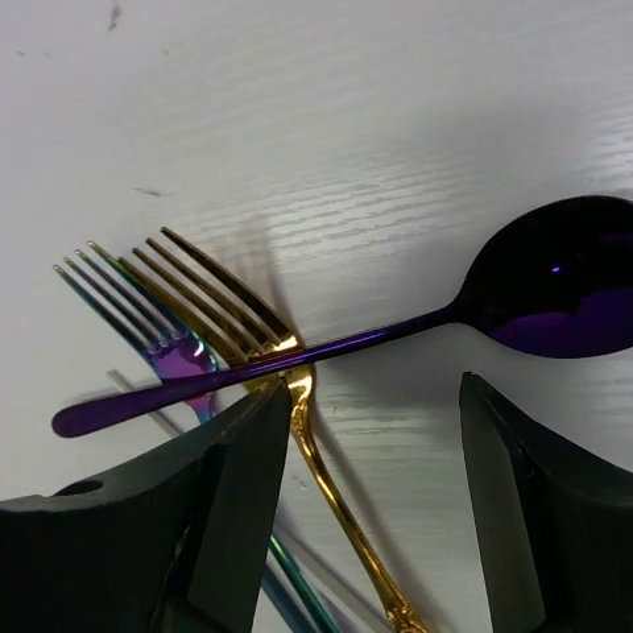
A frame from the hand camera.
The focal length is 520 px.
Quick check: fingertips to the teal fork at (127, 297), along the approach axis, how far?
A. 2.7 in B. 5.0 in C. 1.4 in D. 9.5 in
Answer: C
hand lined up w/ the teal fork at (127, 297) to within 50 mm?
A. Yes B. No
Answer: B
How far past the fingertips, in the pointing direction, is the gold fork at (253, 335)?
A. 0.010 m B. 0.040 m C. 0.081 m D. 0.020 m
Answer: D
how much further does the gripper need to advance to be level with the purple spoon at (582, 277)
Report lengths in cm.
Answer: 0.9 cm.
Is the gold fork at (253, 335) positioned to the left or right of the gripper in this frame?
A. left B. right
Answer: A
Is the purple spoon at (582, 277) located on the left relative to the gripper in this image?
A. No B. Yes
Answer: A
